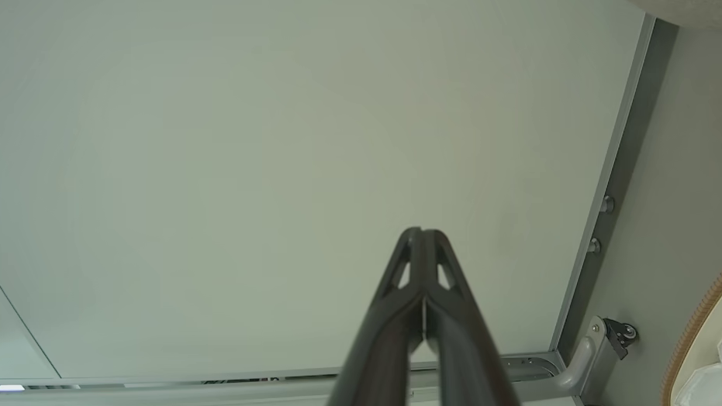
From the lens, the surface at (x=27, y=362) is about 87 cm away.
Looking through the camera, the surface at (x=465, y=25) is about 55 cm away.
In this image, the depth of the surface at (x=96, y=149) is roughly 65 cm.
From the viewpoint of this photo, the surface at (x=558, y=115) is 60 cm away.
The straight-line distance between the surface at (x=697, y=268) and the surface at (x=96, y=149) is 96 cm.
The direct distance between the surface at (x=558, y=115) and the surface at (x=27, y=362) works out to 119 cm.
